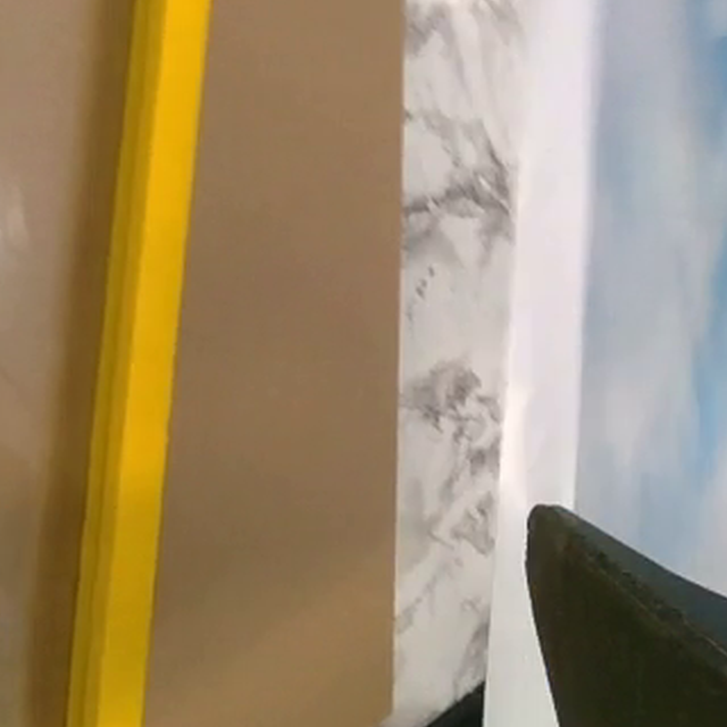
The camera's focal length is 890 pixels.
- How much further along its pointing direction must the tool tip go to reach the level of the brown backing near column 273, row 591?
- 4.4 in from the fingertips.
